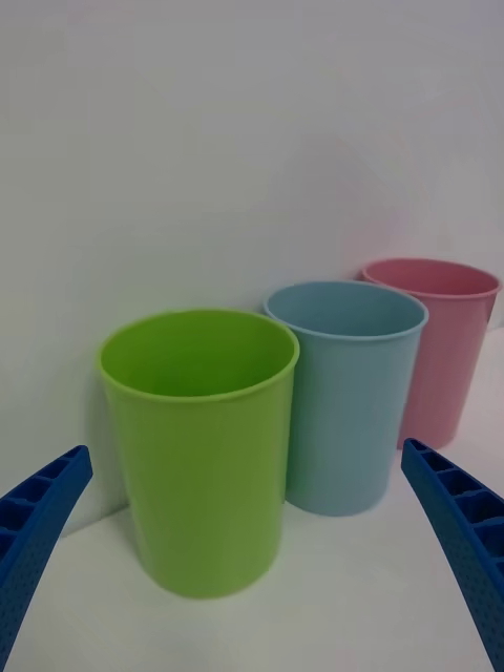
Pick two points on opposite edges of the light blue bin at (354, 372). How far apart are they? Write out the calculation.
Actual span ≈ 26.2 cm
Opposite edges: (343, 282), (369, 507)
Span in pixels = sqrt((369 - 343)^2 + (507 - 282)^2) = 226 px
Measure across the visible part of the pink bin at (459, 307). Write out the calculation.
Actual span ≈ 22.2 cm
Opposite edges: (427, 259), (460, 416)
Span in pixels = sqrt((460 - 427)^2 + (416 - 259)^2) = 160 px
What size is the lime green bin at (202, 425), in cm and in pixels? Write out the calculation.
Actual span ≈ 26.5 cm
Opposite edges: (189, 310), (248, 583)
Span in pixels = sqrt((248 - 189)^2 + (583 - 310)^2) = 279 px
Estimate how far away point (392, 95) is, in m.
0.487
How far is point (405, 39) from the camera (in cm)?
46.7
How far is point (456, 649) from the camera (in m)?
0.334
